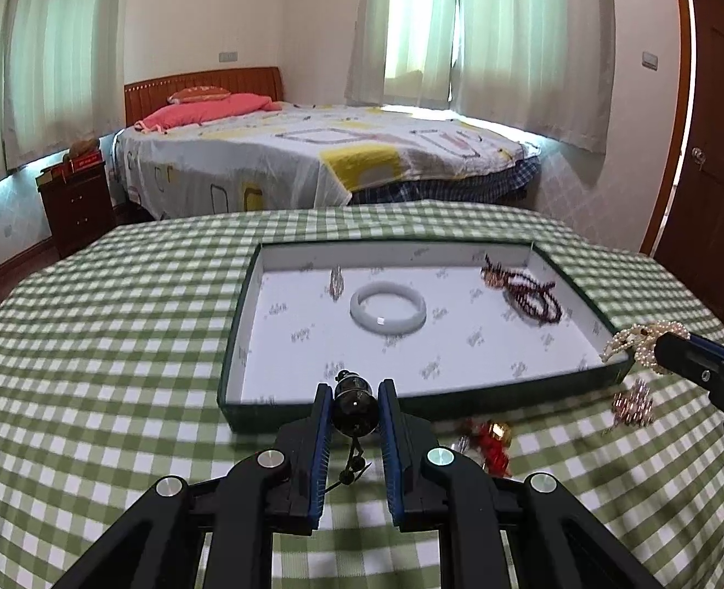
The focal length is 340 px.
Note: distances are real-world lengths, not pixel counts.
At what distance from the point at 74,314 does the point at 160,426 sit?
22.3 cm

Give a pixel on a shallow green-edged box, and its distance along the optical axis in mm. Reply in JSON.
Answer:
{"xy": [248, 321], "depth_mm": 271}

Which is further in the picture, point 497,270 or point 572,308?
point 497,270

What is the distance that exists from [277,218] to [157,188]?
1077 millimetres

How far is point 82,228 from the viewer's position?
148.3 centimetres

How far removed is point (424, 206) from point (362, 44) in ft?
6.206

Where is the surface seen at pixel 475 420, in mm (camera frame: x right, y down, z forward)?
(79, 86, 213)

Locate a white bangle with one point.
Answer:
(388,308)

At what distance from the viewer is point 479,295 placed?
0.339 meters

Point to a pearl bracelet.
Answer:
(632, 341)

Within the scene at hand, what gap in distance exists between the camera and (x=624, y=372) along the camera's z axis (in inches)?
8.88

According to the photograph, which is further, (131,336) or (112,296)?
(112,296)

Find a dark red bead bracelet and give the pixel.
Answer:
(530, 294)

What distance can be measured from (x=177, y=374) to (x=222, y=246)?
0.222 metres

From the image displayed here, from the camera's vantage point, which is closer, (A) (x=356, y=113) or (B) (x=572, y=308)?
(B) (x=572, y=308)

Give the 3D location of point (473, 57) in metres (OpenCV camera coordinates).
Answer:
(0.600, -1.276, 1.410)

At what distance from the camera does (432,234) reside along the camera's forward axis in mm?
444

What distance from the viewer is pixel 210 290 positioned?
12.96 inches

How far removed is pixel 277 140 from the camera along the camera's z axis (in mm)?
725

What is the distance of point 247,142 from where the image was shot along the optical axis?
70.8 cm

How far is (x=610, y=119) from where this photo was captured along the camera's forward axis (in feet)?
3.822
